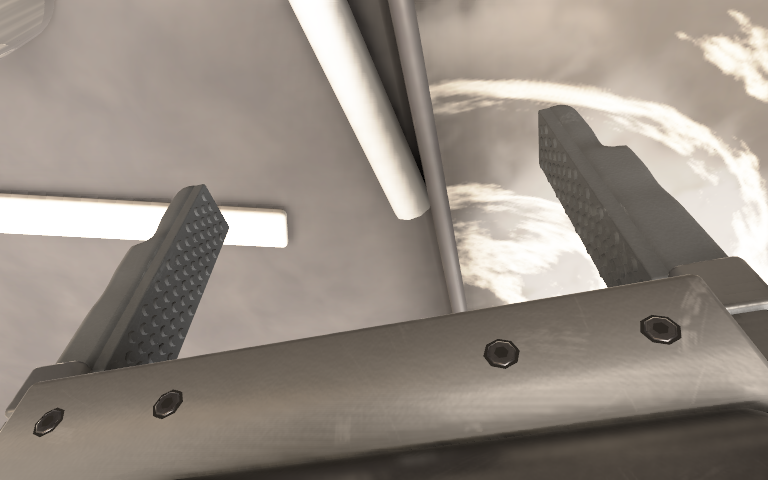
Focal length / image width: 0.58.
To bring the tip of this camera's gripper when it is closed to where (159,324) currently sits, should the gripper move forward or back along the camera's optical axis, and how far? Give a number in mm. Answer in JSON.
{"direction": "back", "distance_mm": 37}

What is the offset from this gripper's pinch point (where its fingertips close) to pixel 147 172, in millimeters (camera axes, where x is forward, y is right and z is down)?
(95, -125, -14)

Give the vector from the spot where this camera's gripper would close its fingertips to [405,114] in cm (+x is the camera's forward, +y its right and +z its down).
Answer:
(7.5, 1.5, -4.1)

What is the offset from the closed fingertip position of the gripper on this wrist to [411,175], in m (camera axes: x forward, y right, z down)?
(0.077, 0.019, -0.010)

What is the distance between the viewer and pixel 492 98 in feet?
0.77

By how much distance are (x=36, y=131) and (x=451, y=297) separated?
0.738 feet

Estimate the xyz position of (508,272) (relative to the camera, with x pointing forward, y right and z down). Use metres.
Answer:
(0.313, 0.086, 0.023)

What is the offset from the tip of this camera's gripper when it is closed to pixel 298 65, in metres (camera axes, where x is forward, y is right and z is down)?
(0.060, -0.036, -0.059)

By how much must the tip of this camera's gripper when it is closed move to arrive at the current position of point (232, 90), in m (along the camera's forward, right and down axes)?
(0.067, -0.069, -0.050)

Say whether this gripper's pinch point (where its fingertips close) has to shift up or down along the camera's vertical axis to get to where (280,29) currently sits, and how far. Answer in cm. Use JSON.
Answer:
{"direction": "up", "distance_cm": 7.2}

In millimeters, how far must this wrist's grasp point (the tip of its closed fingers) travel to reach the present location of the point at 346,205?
112

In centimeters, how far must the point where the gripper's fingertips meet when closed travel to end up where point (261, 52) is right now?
9.9

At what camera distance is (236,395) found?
6.7 centimetres

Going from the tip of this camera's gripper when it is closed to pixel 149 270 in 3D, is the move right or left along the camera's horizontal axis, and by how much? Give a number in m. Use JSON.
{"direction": "left", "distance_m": 0.058}

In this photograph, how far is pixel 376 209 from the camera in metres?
0.27

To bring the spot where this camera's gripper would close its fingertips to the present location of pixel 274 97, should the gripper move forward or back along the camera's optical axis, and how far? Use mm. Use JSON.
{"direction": "forward", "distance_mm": 69}

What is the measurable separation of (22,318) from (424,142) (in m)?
0.33

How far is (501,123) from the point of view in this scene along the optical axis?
24.2cm

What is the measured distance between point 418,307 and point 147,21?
22.9 cm

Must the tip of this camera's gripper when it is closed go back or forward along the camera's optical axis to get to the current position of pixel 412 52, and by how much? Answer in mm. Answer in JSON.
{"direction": "back", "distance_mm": 22}
